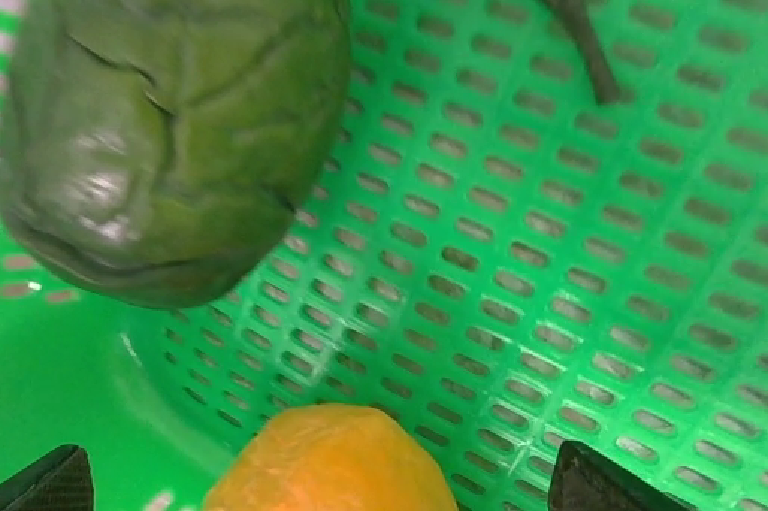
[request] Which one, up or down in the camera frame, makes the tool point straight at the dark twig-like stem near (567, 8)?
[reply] Up.
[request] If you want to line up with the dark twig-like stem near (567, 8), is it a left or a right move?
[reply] Right.
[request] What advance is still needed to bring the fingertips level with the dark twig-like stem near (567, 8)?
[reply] ~4.0 cm.
